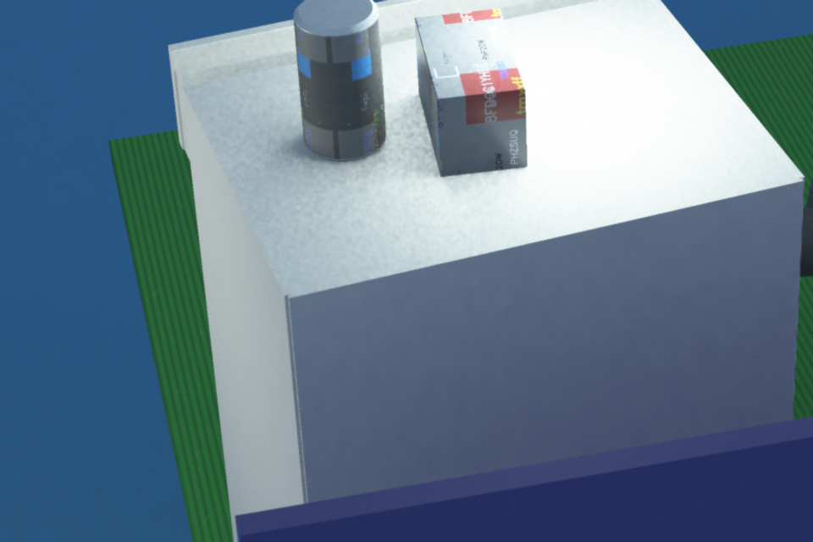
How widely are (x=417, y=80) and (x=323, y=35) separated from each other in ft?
0.592

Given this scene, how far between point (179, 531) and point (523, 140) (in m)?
1.627

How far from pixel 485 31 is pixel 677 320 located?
0.274 metres

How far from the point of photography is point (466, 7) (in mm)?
2336

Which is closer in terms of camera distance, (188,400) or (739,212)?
(739,212)

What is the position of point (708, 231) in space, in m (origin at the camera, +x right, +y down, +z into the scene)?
(0.232, -0.030, 2.050)

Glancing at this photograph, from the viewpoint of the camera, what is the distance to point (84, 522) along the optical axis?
3603 millimetres

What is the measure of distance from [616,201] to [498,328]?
0.132 metres

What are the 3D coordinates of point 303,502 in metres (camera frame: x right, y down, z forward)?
(-0.080, 0.181, 2.080)

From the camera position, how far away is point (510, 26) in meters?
2.259

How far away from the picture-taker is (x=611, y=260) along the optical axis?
6.681ft

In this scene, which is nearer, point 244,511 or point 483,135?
point 483,135

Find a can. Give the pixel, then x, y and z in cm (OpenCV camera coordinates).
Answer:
(340, 78), at (-5.1, -14.9, 205.4)

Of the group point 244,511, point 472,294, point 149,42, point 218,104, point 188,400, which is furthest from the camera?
point 149,42

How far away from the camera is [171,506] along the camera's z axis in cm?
362.2

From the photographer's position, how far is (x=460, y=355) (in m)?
2.042

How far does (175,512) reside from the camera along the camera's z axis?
361.1cm

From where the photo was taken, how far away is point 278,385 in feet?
6.804
